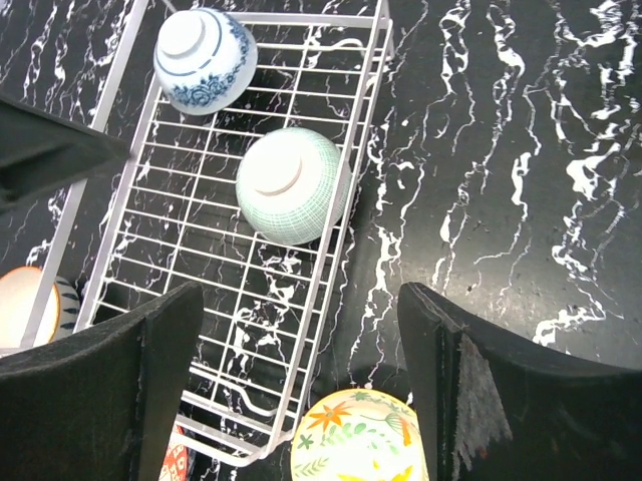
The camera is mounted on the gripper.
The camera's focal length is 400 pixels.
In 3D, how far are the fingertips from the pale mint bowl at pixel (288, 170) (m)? ~0.188 m
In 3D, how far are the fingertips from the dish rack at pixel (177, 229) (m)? ~0.355 m
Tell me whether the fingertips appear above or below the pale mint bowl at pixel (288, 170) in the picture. below
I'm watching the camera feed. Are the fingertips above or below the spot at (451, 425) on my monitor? above
